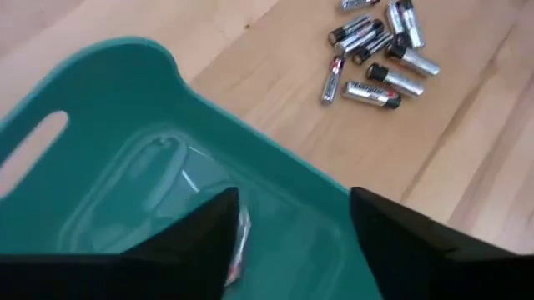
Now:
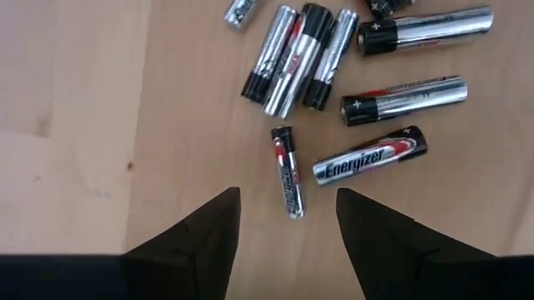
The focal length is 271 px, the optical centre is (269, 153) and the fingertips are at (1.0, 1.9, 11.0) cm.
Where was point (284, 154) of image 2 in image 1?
[337, 67]
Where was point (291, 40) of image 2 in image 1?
[365, 26]
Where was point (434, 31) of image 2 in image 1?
[416, 62]
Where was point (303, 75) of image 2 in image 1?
[362, 43]
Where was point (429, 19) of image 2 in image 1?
[416, 57]
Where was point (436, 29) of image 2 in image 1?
[417, 62]
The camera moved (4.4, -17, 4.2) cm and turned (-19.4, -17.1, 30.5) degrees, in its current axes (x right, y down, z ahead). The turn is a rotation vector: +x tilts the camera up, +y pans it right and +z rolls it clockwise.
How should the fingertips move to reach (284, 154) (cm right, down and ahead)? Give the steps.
In image 1: (337, 67)
Lens distortion: small
Without the rotation = (337, 67) rotated by (19.4, 17.1, -30.5) degrees = (351, -125)
Disparity in y = -125 - 154 = -279 px
Pixels from centre = -125 - 153 = -278 px
Depth = (focal length * move down - pixels from centre * move ahead) / disparity = (271 * (-17) - (-278) * 4.2) / (-279) = (-4607 - (-1167.6)) / (-279) = -3439.4 / (-279) = 12.3 cm
Right of the camera = (x - centre x) * depth / focal length = (284 - 269) * 12.3 / 271 = 0.7 cm
Down from the camera = (y - centre y) * depth / focal length = (154 - 153) * 12.3 / 271 = 0.0 cm
From the fingertips = (right, down, depth) - fingertips = (0.7, 0.0, 12.3) - (1.0, 1.9, 11.0) = (-0.3, -1.9, 1.3) cm
If I closed now, would that point be between the fingertips? no
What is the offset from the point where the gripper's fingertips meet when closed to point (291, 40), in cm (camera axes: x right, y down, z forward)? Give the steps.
In image 1: (365, 26)
Lens distortion: small
Without the rotation = (365, 26) rotated by (19.4, 17.1, -30.5) degrees = (362, -224)
Disparity in y = -224 - 40 = -264 px
Pixels from centre = -224 - 153 = -377 px
Depth = (focal length * move down - pixels from centre * move ahead) / disparity = (271 * (-17) - (-377) * 4.2) / (-264) = (-4607 - (-1583.4)) / (-264) = -3023.6 / (-264) = 11.5 cm
Right of the camera = (x - centre x) * depth / focal length = (291 - 269) * 11.5 / 271 = 0.9 cm
Down from the camera = (y - centre y) * depth / focal length = (40 - 153) * 11.5 / 271 = -4.8 cm
From the fingertips = (right, down, depth) - fingertips = (0.9, -4.8, 11.5) - (1.0, 1.9, 11.0) = (-0.1, -6.7, 0.5) cm
If I closed now, would that point be between the fingertips? no
